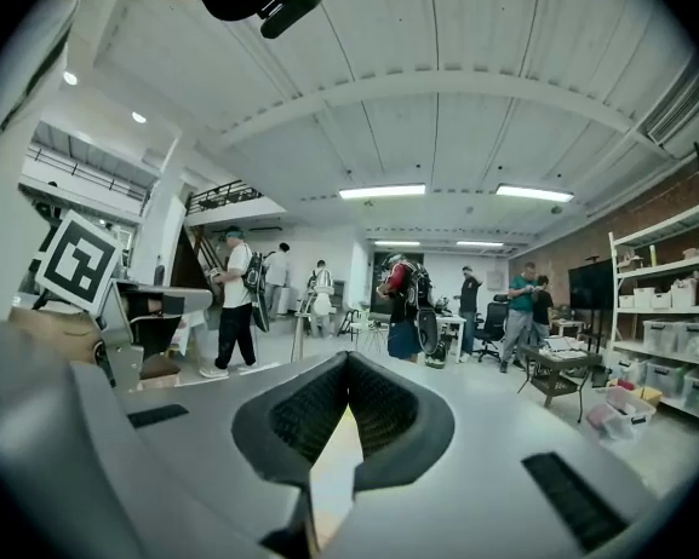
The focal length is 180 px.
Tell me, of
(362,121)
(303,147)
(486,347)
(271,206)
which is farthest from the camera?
(271,206)

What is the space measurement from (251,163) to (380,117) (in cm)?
206.4

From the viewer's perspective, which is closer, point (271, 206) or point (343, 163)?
point (343, 163)

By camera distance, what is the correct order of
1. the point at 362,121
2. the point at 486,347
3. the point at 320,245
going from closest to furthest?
the point at 362,121 < the point at 486,347 < the point at 320,245

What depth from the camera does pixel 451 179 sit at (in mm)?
2309

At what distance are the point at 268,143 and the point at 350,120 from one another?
1.172 meters

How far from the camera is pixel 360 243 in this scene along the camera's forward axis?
5019mm

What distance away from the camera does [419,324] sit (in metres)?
1.757

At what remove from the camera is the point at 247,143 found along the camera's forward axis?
1.907m

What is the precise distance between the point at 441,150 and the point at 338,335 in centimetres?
397.3

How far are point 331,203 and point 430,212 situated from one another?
2133 millimetres

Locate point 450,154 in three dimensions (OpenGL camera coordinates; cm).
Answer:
(126.9, 155.5, -181.4)

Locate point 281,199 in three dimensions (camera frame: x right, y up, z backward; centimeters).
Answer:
(-131.8, 154.3, -321.0)

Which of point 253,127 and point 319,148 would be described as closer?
point 253,127

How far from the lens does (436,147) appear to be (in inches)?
68.77

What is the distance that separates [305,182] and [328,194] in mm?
530

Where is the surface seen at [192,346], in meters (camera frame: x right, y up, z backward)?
(-1.768, -0.790, -1.644)

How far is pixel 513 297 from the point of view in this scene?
2.264 m

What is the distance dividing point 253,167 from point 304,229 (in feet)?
8.354

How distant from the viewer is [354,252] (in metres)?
4.629

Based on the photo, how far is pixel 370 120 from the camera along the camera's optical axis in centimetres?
152.4

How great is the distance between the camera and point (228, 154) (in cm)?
193.6

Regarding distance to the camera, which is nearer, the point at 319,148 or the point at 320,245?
the point at 319,148
